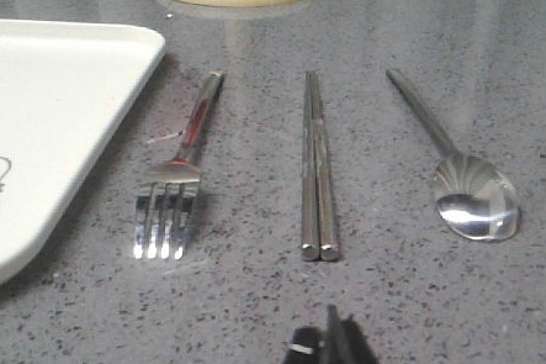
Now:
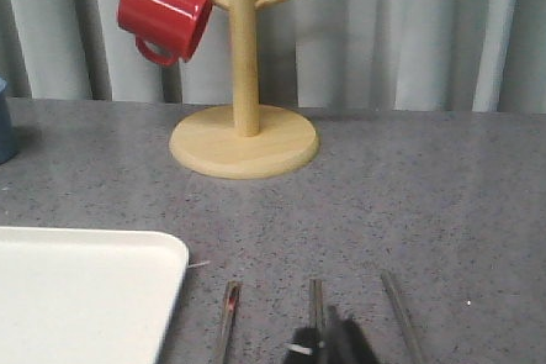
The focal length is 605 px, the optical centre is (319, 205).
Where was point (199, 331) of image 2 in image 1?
[175, 105]
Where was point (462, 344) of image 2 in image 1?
[481, 120]
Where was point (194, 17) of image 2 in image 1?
out of view
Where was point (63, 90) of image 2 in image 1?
out of view
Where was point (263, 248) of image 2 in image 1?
[251, 52]
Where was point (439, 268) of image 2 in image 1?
[452, 69]
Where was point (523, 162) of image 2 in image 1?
[540, 2]
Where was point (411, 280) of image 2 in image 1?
[420, 76]
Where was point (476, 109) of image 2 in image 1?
out of view
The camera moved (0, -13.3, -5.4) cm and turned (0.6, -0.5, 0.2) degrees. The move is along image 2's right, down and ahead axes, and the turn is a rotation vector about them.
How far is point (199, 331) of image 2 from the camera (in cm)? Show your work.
Same point in image 1: (175, 105)
Lens distortion: small
With the camera's turn undone = (175, 105) rotated by (-0.6, 0.5, -0.2) degrees = (180, 112)
Parallax in y = 112 - 331 = -219 px
Pixels from centre = 112 - 205 = -93 px
Depth = (focal length * move down - pixels from centre * move ahead) / parallax = (605 * (-13.3) - (-93) * (-5.4)) / (-219) = (-8046.5 - 502.2) / (-219) = -8548.7 / (-219) = 39.0 cm
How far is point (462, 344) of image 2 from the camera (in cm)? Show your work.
Same point in image 1: (481, 120)
Lens distortion: small
With the camera's turn undone = (481, 120) rotated by (-0.6, 0.5, -0.2) degrees = (486, 126)
Parallax in y = 126 - 344 = -218 px
Pixels from centre = 126 - 205 = -79 px
Depth = (focal length * move down - pixels from centre * move ahead) / parallax = (605 * (-13.3) - (-79) * (-5.4)) / (-218) = (-8046.5 - 426.6) / (-218) = -8473.1 / (-218) = 38.9 cm
